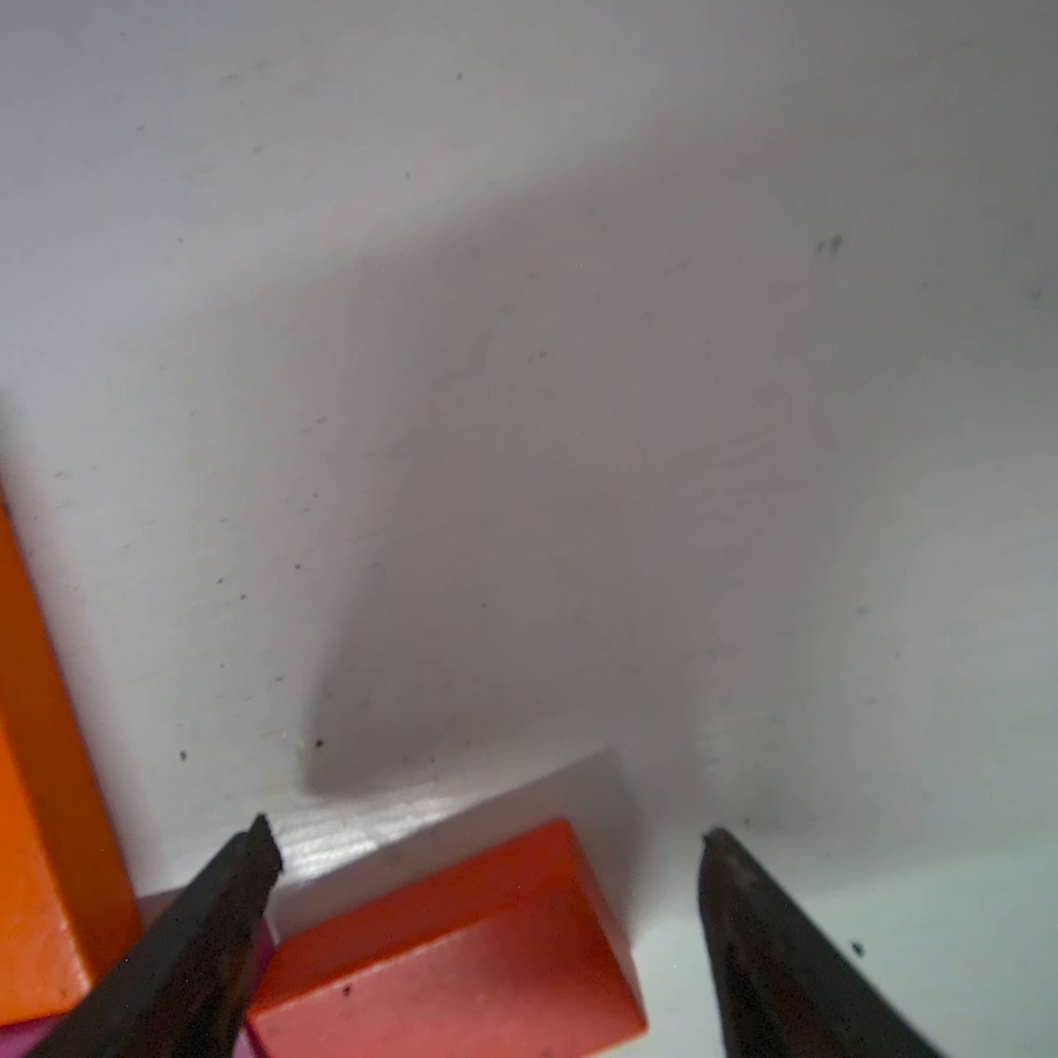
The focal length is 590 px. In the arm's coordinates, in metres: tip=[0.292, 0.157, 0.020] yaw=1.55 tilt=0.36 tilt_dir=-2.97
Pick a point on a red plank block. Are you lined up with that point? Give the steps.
Red plank block: pixel (448, 951)
Spot straight below the gripper: (477, 817)
Offset right in the image ≈ -0.004 m
Offset up in the image ≈ -0.013 m
Image right, in the arm's axes = (cos(yaw), sin(yaw)) = (cos(1.55), sin(1.55)) = (0.021, 1.000)
Image up, in the arm's axes = (-sin(yaw), cos(yaw)) = (-1.000, 0.021)
Move = offset right × image right + offset up × image up = -0.004 × (0.021, 1.000) + (-0.013) × (-1.000, 0.021) = (0.013, -0.004) m
New position = tip + move = (0.292, 0.157) + (0.013, -0.004) = (0.305, 0.153) m
Distance to move = √(0.013² + (-0.004)²) = 0.014 m
Lined up (within 0.02 m)? 0.014 < 0.02, so yes
